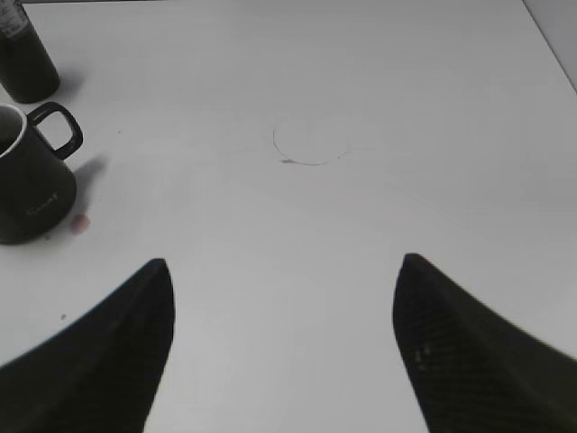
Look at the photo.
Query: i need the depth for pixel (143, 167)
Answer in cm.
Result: Depth: 43.4 cm.
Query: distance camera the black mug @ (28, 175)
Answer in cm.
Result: Around 34.6 cm.
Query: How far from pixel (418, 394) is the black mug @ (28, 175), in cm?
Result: It comes to 34.1 cm.
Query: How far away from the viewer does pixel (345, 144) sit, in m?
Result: 0.442 m from the camera.
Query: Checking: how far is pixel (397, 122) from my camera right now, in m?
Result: Close to 0.459 m.
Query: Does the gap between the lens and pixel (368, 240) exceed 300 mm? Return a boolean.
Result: True
